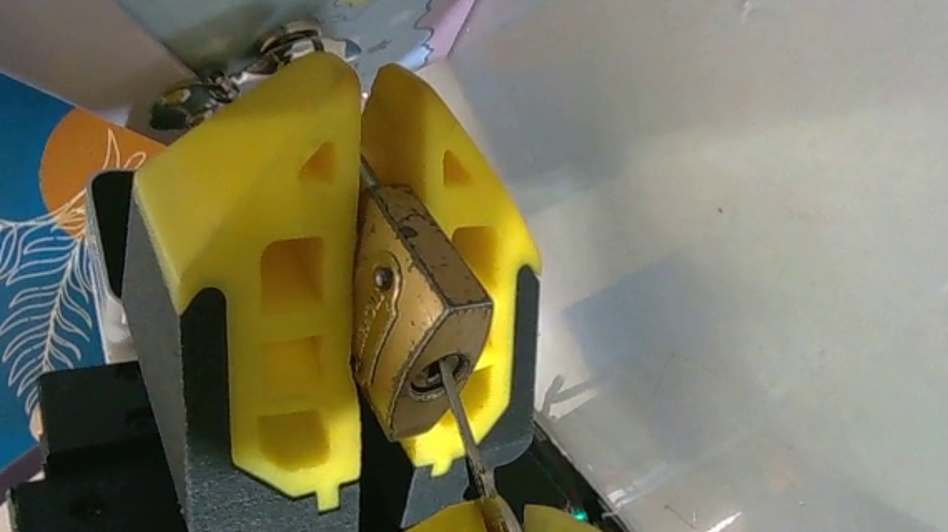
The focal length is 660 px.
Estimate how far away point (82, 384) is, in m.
0.14
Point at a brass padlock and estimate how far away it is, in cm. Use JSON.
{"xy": [421, 305], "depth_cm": 8.3}
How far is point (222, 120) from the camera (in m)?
0.09
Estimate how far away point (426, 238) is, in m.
0.09
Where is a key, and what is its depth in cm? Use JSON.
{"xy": [503, 526], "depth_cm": 8.4}
